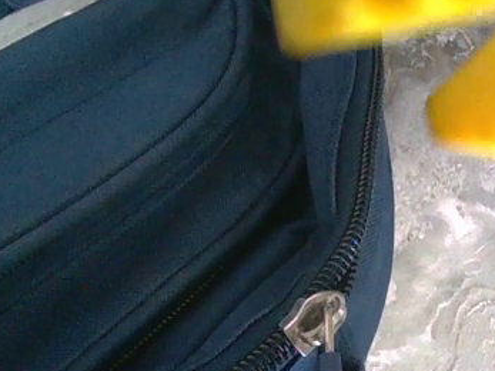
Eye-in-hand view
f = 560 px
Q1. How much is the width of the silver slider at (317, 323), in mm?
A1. 11 mm.

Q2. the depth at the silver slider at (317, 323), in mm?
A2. 103 mm.

